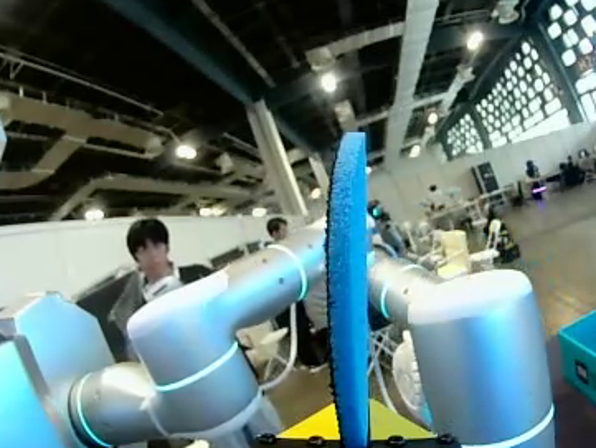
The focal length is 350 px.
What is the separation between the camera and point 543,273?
3.235m

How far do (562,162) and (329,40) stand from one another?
5554 mm

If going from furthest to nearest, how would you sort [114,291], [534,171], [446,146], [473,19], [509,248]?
[446,146], [534,171], [473,19], [509,248], [114,291]

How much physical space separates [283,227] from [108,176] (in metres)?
4.080

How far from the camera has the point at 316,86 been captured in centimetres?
642.2

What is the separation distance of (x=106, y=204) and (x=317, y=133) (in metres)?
4.814

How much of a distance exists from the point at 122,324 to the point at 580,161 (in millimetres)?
8460

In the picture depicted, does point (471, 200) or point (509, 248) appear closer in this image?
point (509, 248)

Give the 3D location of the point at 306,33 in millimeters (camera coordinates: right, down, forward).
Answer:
(10, -3307, 5419)

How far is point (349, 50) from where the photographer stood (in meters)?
5.848

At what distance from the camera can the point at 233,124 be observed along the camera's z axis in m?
6.604

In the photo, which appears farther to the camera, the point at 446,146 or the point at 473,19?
the point at 446,146

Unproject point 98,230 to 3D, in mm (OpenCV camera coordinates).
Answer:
(-2343, -7, 3588)

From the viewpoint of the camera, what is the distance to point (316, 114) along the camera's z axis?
7.460m

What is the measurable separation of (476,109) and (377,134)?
2.524 metres

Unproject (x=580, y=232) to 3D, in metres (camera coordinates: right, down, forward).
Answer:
(4.121, -0.031, 3.914)

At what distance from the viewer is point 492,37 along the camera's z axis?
5.796 metres

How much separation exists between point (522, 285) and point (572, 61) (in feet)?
26.880

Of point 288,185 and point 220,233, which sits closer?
point 220,233

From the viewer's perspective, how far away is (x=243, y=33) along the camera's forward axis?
4992 mm

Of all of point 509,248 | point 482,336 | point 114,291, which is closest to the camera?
point 482,336

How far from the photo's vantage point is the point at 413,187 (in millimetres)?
6994

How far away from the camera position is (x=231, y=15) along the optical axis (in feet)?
14.741
